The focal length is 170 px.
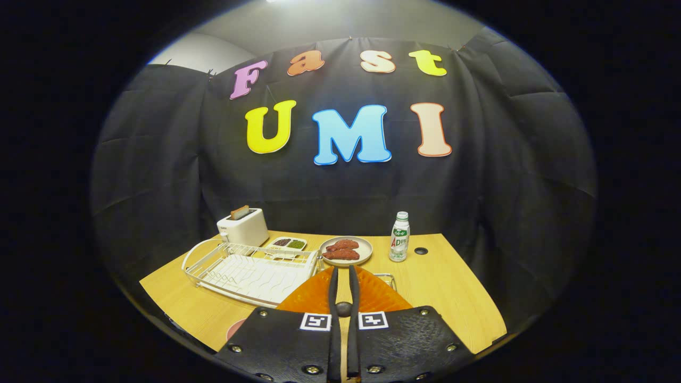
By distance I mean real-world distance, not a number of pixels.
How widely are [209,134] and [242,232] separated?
82.1 centimetres

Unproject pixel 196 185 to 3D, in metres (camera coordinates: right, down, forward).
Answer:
(-0.949, -0.096, 0.805)

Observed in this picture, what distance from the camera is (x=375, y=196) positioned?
767mm

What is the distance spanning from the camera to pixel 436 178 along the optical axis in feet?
2.308

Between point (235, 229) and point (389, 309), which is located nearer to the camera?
point (389, 309)

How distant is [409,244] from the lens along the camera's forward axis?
27.07 inches

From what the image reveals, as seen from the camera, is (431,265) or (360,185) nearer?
(431,265)

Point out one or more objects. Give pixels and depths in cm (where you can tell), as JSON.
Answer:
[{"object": "white bottle", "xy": [399, 236], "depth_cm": 52.1}, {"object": "white toaster", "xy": [242, 227], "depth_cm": 58.0}, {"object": "small two-part dish", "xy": [288, 243], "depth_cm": 68.5}, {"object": "orange ribbed plate", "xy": [375, 297], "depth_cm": 8.8}, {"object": "wooden table", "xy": [452, 298], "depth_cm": 32.0}, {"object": "white wire dish rack", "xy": [250, 272]}]

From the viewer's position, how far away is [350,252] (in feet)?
1.970

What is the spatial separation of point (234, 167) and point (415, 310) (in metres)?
1.037

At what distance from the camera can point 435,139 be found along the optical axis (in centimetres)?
66.4

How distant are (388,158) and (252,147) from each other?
683 mm

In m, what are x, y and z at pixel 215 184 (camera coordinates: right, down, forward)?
(-0.797, -0.100, 0.853)

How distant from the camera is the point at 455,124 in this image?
0.625 metres

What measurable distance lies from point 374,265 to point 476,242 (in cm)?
61.8

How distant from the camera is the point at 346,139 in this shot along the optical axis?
73.0 cm

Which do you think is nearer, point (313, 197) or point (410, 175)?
point (410, 175)

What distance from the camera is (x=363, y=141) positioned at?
0.720 metres
